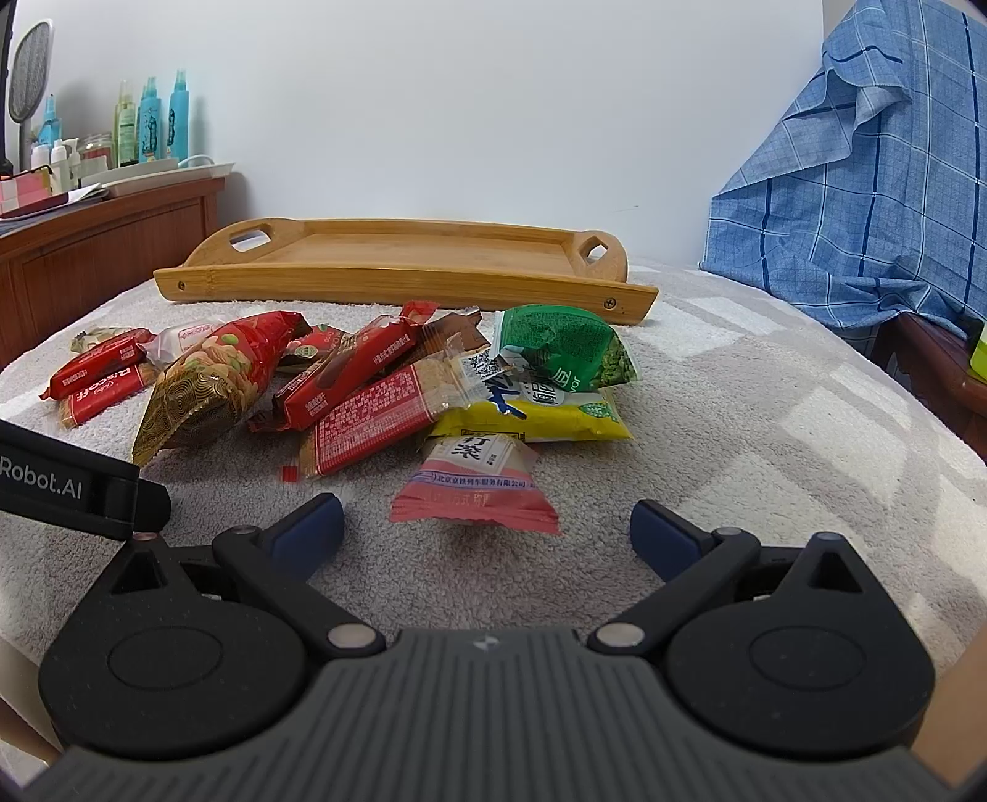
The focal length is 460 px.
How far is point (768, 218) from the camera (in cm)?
62.6
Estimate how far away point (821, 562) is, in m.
0.068
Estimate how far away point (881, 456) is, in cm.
18.8
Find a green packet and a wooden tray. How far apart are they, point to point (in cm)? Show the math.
Green packet: pixel (570, 346), depth ≈ 18.4 cm
Wooden tray: pixel (433, 274), depth ≈ 28.0 cm
Difference across the image ≈ 8.7 cm
Depth difference = 28.0 - 18.4 = 9.6 cm
Total distance = √(difference across the image² + depth difference²) = √(8.7² + 9.6²) = 13.0 cm
